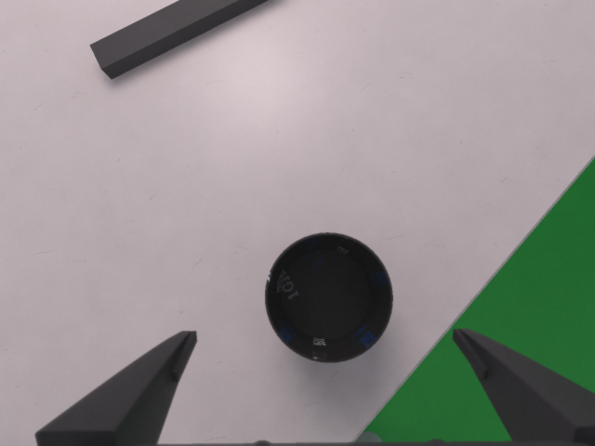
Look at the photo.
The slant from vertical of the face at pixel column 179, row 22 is 89 deg.
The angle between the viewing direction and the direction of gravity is 10 deg.
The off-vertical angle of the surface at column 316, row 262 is 90 deg.
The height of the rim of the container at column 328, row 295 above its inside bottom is 5.0cm.
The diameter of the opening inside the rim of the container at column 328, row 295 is 5.6cm.
